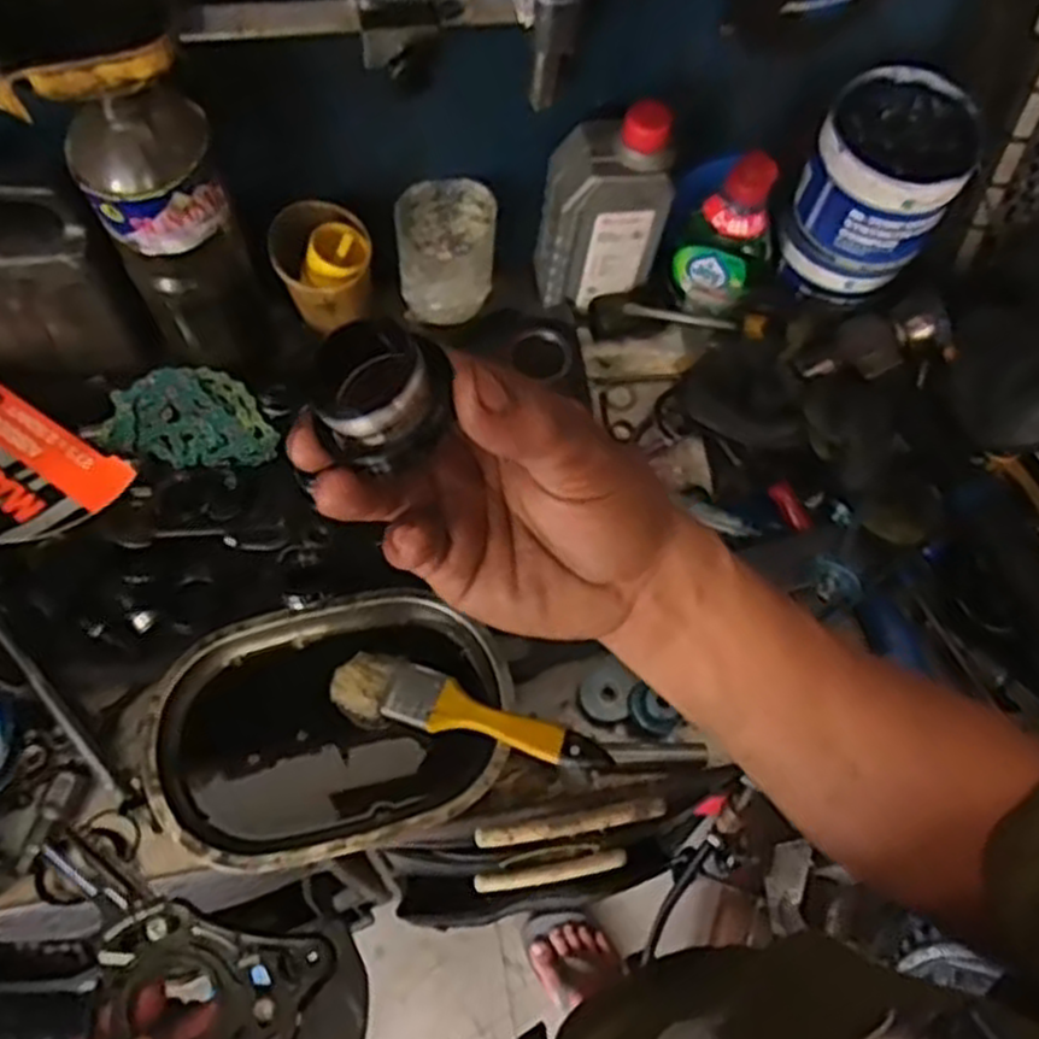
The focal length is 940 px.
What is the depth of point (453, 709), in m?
0.567
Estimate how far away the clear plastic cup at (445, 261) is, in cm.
70.3
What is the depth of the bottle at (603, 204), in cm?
66.8
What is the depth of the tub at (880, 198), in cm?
66.6
